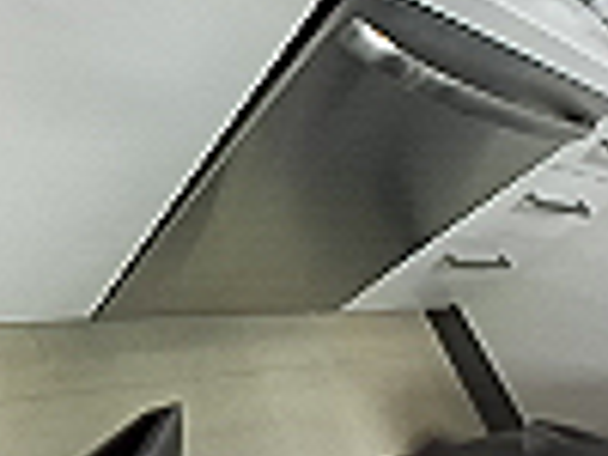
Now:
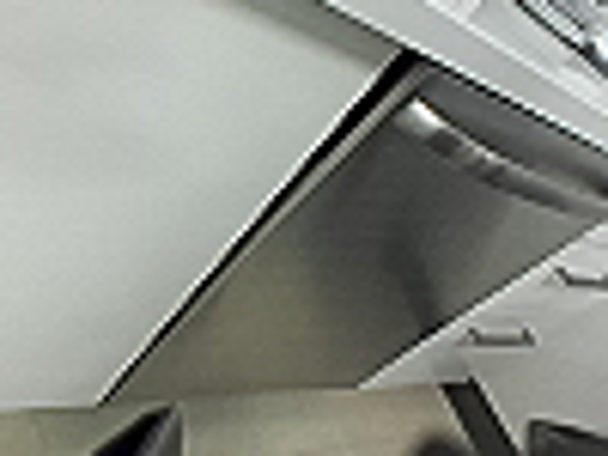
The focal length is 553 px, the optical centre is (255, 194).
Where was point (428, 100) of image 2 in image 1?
[373, 21]
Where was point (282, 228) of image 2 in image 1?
[245, 143]
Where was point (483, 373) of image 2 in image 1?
[464, 300]
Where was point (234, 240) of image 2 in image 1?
[203, 156]
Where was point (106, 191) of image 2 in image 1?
[74, 110]
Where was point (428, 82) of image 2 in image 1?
[371, 3]
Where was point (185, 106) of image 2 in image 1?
[138, 26]
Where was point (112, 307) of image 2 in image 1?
[93, 223]
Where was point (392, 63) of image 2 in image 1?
out of view
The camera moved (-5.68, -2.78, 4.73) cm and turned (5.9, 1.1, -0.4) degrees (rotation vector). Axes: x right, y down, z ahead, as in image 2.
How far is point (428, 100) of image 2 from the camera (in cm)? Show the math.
Same point in image 1: (373, 21)
Lens distortion: small
Corrected for the turn = (373, 21) rotated by (-5.9, -1.1, 0.4) degrees = (360, 83)
Disparity in x = 360 - 428 = -68 px
Pixels from centre = 360 - 255 = 105 px
Depth = (focal length × move right - pixels from centre × move ahead) / disparity = (553 × (-5.68) - 105 × 4.73) / (-68) = (-3141.04 - 496.65) / (-68) = -3637.69 / (-68) = 53.5 cm
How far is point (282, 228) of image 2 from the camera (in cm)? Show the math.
Same point in image 1: (245, 143)
Lens distortion: small
Corrected for the turn = (245, 143) rotated by (-5.9, -1.1, 0.4) degrees = (235, 200)
Disparity in x = 235 - 282 = -47 px
Pixels from centre = 235 - 255 = -20 px
Depth = (focal length × move right - pixels from centre × move ahead) / disparity = (553 × (-5.68) - (-20) × 4.73) / (-47) = (-3141.04 - (-94.6)) / (-47) = -3046.44 / (-47) = 64.8 cm
